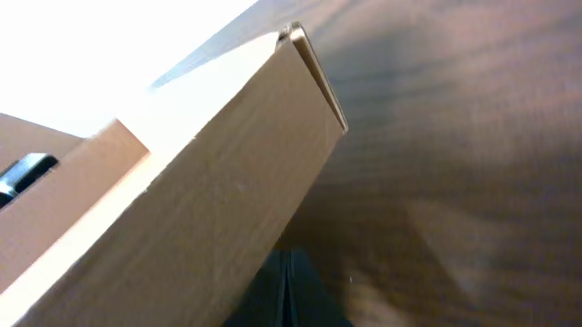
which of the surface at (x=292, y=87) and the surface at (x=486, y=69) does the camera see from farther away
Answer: The surface at (x=486, y=69)
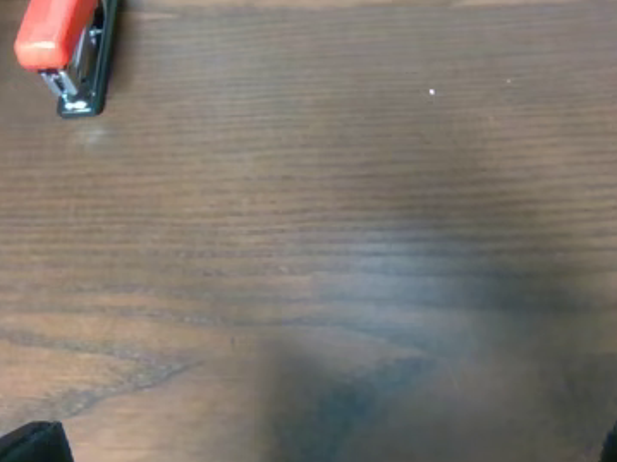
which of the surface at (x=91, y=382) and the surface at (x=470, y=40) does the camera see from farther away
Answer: The surface at (x=470, y=40)
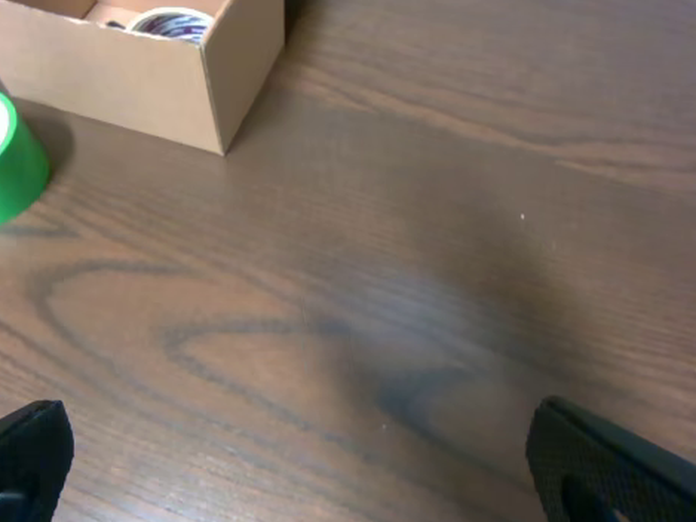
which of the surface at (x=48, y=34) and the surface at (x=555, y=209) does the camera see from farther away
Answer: The surface at (x=555, y=209)
